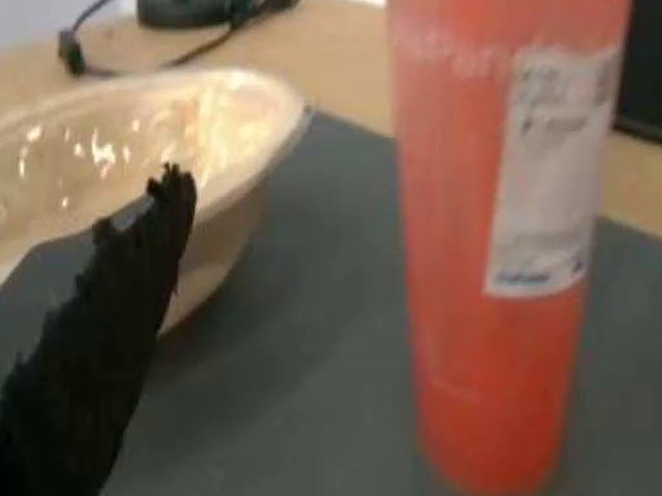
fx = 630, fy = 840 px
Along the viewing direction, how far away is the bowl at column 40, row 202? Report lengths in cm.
About 32.3 cm.
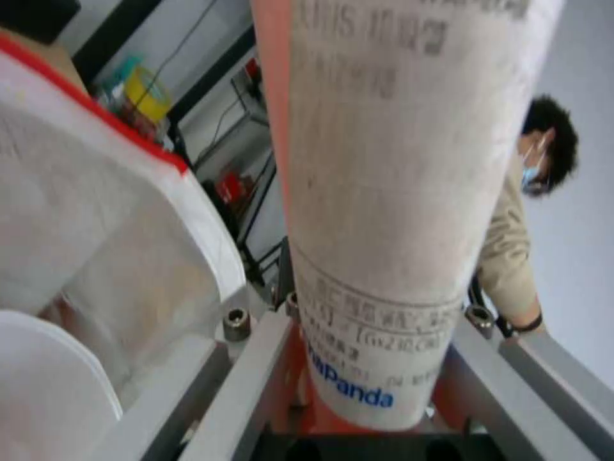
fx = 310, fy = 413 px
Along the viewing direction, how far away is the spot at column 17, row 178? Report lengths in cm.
About 22.1 cm.
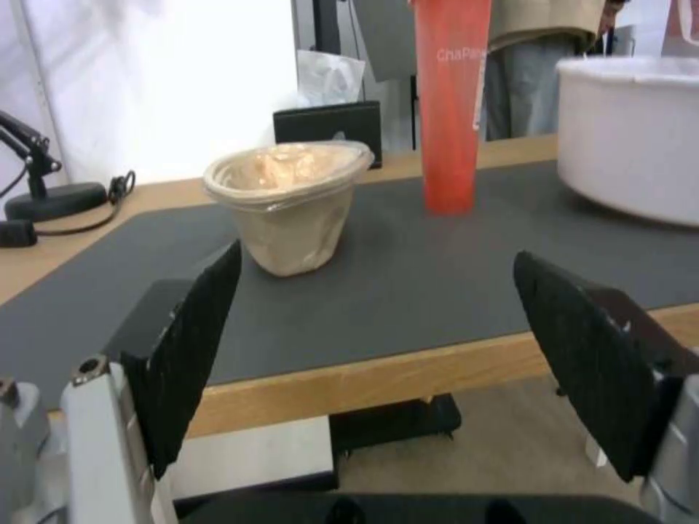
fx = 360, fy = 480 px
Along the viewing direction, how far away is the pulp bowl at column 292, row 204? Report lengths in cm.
About 24.3 cm.
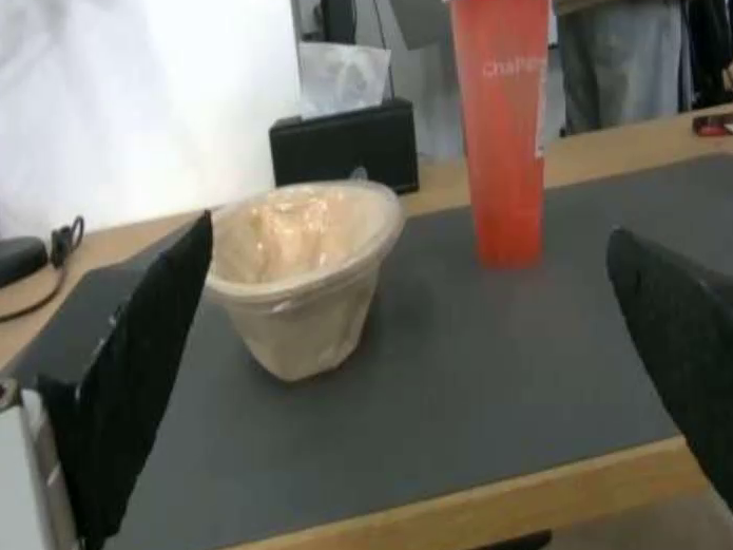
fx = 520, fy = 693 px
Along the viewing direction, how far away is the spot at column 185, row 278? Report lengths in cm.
About 11.3 cm.
